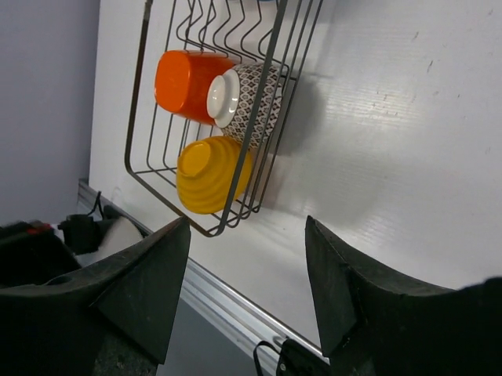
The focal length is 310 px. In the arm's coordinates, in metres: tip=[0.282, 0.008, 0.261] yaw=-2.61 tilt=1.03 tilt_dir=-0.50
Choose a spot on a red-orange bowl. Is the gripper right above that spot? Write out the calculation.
Red-orange bowl: at (189, 82)
Spot straight below the gripper: (403, 194)
Error right in the image ≈ -0.243 m
Error up in the image ≈ 0.145 m
Image right, in the arm's axes = (cos(yaw), sin(yaw)) = (cos(-2.61), sin(-2.61)) = (-0.862, -0.507)
Image up, in the arm's axes = (-sin(yaw), cos(yaw)) = (0.507, -0.862)
Move = error right × image right + error up × image up = -0.243 × (-0.862, -0.507) + 0.145 × (0.507, -0.862) = (0.283, -0.002) m
Target = tip + move = (0.282, 0.008) + (0.283, -0.002) = (0.565, 0.006) m
Distance to move = √(0.283² + (-0.002)²) = 0.283 m
Lined up (within 0.02 m)? 0.283 ≥ 0.02, so no
